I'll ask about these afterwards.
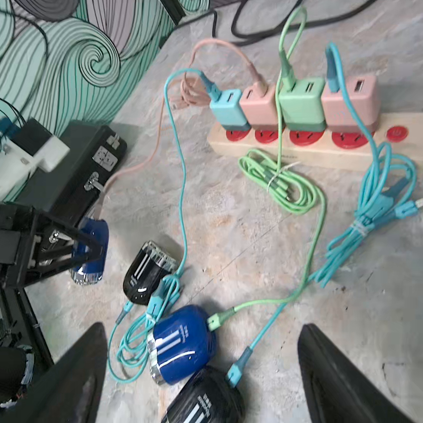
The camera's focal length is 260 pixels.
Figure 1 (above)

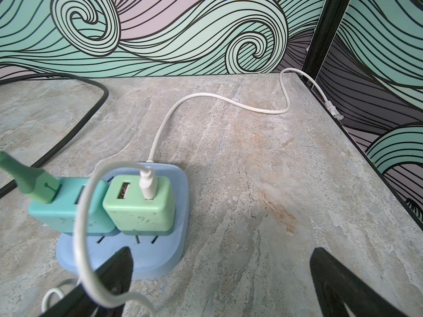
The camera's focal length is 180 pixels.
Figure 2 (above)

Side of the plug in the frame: left.
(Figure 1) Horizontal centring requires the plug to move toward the left.
